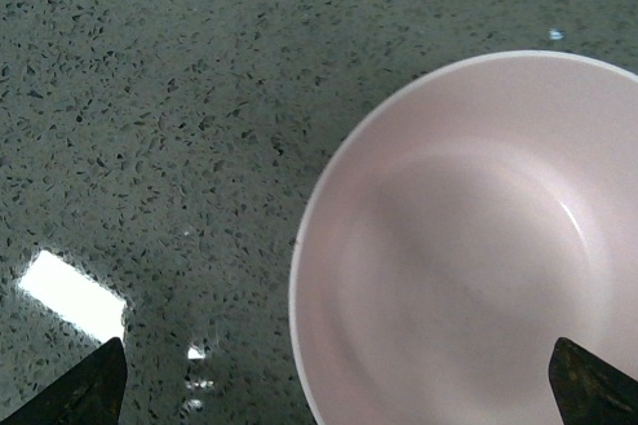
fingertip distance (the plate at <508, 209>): 0.094 m
